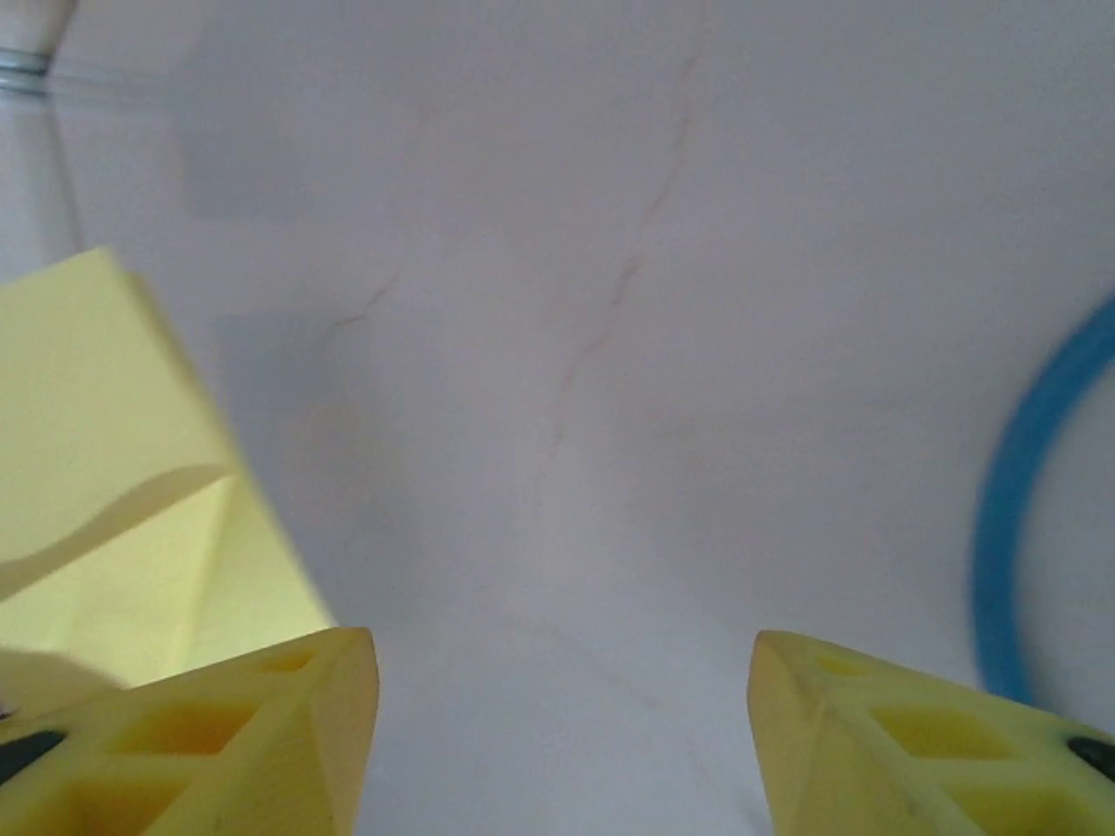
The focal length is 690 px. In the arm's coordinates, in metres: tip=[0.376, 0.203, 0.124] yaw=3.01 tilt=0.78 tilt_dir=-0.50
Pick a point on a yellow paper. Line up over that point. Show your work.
Yellow paper: pixel (105, 471)
Spot straight below the gripper: (859, 485)
Error right in the image ~ -0.220 m
Error up in the image ~ -0.018 m (measured in the arm's xy plane; from this camera angle, the point appears above the landing spot)
Image right, in the arm's axes = (cos(yaw), sin(yaw)) = (cos(3.01), sin(3.01)) = (-0.991, 0.131)
Image up, in the arm's axes = (-sin(yaw), cos(yaw)) = (-0.131, -0.991)
Move = error right * image right + error up * image up = -0.220 * (-0.991, 0.131) + (-0.018) * (-0.131, -0.991) = (0.220, -0.011) m
Target = tip + move = (0.376, 0.203) + (0.220, -0.011) = (0.596, 0.192) m
Length of the move = sqrt(0.220**2 + (-0.011)**2) = 0.220 m
Lined up before the move (within 0.02 m)? 0.220 >= 0.02, so no
